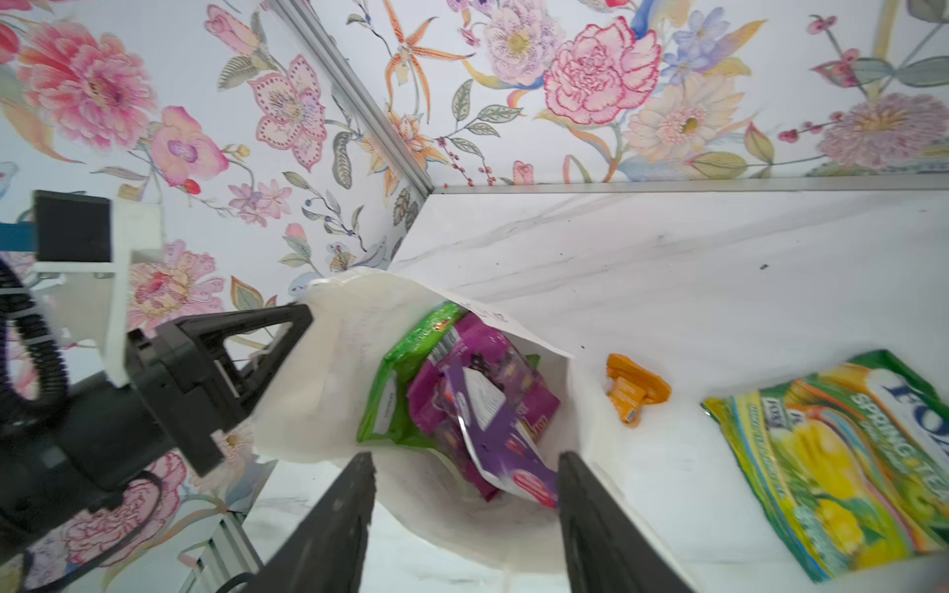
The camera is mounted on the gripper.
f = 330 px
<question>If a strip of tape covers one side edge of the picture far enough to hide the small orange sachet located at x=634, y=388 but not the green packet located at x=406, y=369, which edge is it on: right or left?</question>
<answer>right</answer>
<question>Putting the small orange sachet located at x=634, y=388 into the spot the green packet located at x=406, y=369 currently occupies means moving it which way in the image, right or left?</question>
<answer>left</answer>
